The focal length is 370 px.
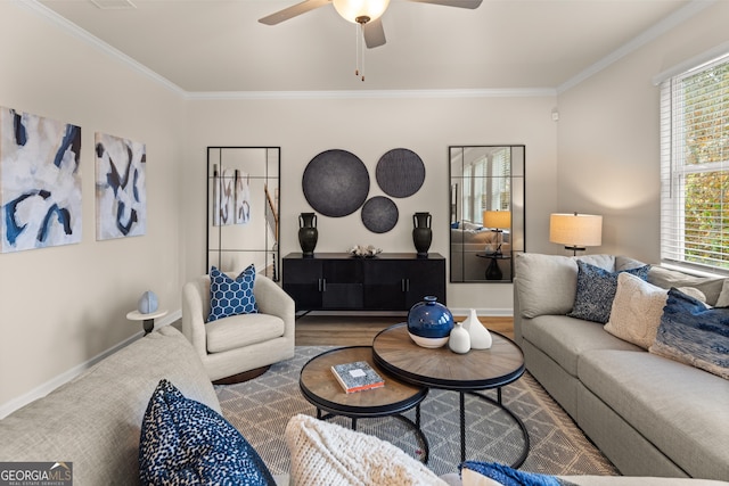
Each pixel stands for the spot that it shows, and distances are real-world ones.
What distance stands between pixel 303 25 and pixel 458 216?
2639mm

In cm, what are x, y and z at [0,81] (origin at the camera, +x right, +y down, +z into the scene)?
(-226, -100, 230)

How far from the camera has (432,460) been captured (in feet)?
6.22

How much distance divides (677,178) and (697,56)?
84cm

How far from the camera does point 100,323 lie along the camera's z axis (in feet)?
10.3

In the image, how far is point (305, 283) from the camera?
4.11 meters

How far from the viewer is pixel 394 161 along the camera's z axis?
176 inches

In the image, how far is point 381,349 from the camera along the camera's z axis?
2107 millimetres

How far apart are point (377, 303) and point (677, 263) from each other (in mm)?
2628

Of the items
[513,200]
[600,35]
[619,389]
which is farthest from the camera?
[513,200]

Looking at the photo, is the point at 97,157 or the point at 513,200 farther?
the point at 513,200

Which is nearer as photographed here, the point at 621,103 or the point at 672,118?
the point at 672,118

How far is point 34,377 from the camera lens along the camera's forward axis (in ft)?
8.41

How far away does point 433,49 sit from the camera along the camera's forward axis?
3.28m

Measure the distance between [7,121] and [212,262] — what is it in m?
2.50

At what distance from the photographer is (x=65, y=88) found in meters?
2.78

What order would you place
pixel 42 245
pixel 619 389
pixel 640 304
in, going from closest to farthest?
pixel 619 389, pixel 640 304, pixel 42 245

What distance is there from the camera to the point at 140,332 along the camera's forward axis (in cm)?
370

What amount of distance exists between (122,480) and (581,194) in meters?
4.38

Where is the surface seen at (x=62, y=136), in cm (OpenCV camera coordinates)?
(-221, -78, 271)

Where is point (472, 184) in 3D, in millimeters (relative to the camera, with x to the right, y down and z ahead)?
(1287, -695, 4438)

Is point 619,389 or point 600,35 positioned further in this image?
point 600,35

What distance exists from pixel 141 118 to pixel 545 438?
4297 mm
